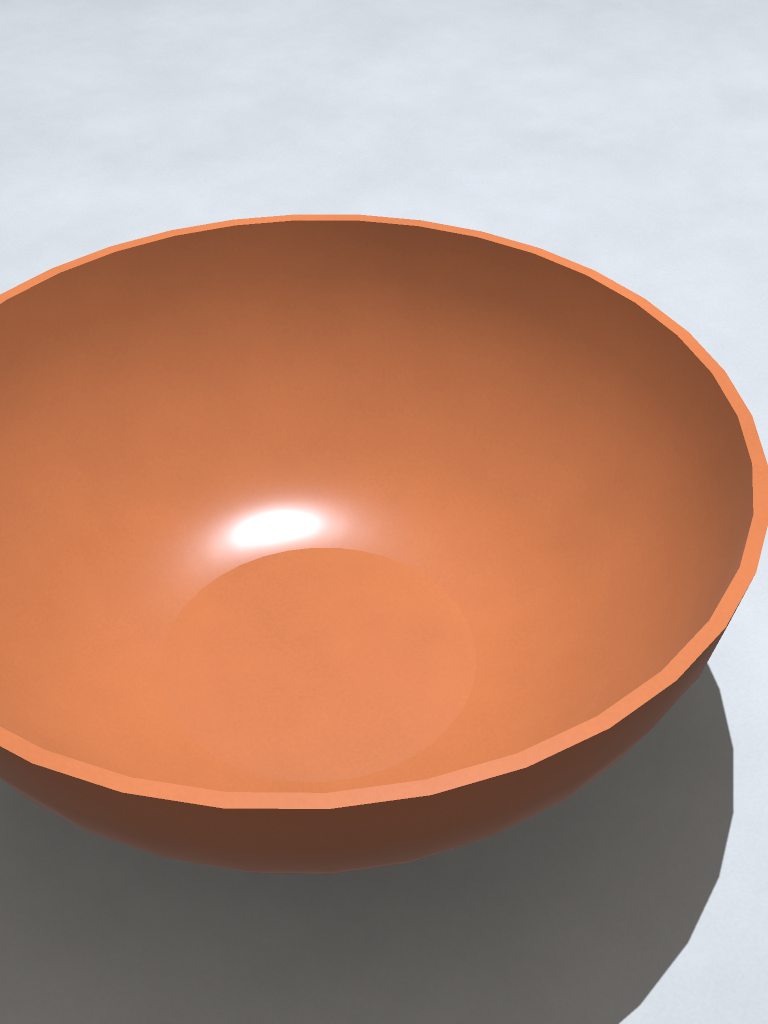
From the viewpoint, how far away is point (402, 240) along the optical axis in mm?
336

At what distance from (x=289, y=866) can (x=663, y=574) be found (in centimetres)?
11.0

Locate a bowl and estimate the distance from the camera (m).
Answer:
[351, 536], 0.341 m

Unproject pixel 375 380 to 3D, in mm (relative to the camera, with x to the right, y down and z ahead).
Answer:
(-2, -34, 349)

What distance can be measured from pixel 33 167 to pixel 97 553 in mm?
234

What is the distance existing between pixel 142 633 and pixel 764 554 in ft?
0.51

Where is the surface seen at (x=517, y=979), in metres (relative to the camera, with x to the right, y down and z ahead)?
(0.025, 0.088, 0.255)

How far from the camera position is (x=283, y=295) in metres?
0.34

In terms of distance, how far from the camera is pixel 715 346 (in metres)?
0.41

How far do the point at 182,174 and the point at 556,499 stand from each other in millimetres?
240

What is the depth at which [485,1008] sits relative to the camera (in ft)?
0.82

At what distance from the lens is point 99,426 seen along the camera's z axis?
33.2cm

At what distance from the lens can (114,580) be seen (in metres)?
0.32

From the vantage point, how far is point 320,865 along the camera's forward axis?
8.78 inches

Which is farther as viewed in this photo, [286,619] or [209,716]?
[286,619]

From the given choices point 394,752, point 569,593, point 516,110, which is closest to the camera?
point 394,752

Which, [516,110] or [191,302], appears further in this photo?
[516,110]

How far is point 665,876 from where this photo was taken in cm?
27.2
